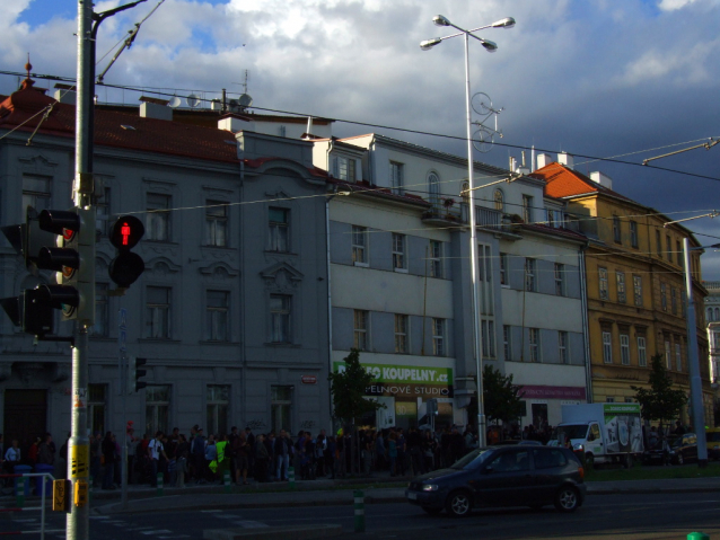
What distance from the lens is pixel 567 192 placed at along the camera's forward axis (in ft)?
187

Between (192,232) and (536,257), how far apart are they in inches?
839

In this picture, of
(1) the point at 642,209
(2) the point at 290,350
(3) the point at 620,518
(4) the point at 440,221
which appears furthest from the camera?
(1) the point at 642,209

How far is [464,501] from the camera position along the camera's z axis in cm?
1944

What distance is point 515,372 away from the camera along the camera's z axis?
4694cm

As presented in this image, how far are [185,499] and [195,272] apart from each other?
13.4 metres

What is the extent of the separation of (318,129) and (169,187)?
16.3 meters

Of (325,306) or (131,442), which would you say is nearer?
(131,442)

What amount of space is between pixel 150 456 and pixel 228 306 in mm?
8151

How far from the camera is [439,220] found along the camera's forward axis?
4334 cm

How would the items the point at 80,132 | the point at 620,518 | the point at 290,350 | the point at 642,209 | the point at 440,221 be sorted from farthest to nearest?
the point at 642,209, the point at 440,221, the point at 290,350, the point at 620,518, the point at 80,132

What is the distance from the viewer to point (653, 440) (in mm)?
45281

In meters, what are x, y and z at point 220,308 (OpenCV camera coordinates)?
(-5.08, 1.40, 35.56)

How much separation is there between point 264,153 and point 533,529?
77.3 feet

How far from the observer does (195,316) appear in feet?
114

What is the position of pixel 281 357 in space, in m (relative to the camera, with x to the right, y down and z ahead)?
(-2.93, 3.28, 36.38)

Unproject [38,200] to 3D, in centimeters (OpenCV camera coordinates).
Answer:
(-1039, -226, 3156)

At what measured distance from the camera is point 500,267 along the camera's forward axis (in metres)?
47.6

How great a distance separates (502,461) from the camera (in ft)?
65.5

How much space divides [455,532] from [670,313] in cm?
4971

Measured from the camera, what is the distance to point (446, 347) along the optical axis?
4356 centimetres

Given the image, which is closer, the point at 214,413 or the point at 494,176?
the point at 214,413
